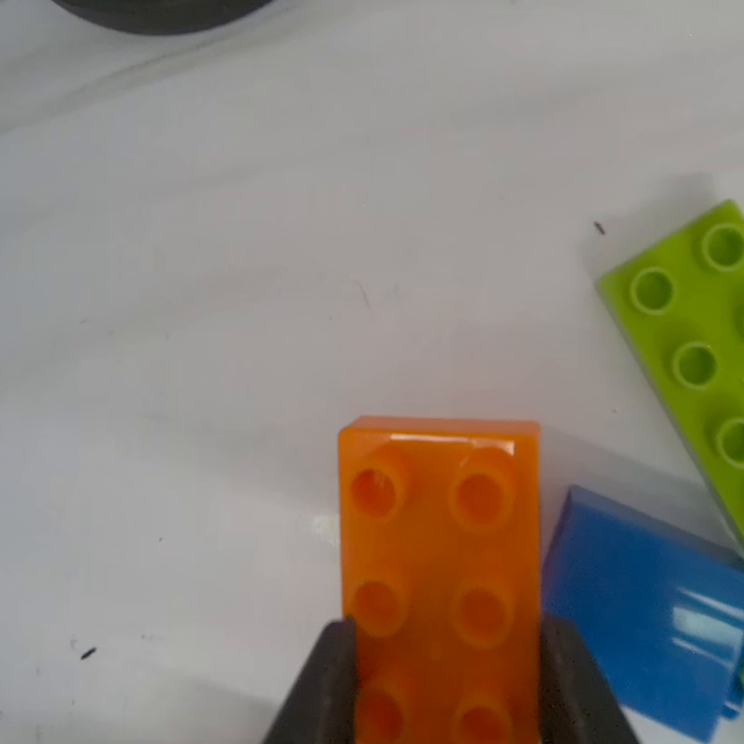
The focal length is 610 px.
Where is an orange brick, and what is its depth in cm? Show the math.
Pixel: (436, 480)
Edges: (359, 644), (537, 642)
Size in pixels = sqrt((537 - 359)^2 + (644 - 642)^2) = 178 px
True size: about 2.5 cm
Depth = focal length * true size / size in pixels = 610 * 2.5 / 178 = 8.6 cm
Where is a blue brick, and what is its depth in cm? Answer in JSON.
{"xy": [667, 606], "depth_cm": 11.7}
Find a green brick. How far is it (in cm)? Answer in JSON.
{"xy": [740, 371], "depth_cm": 12.3}
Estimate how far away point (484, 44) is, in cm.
14.3
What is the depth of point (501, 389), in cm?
13.8
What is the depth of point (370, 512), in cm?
8.8
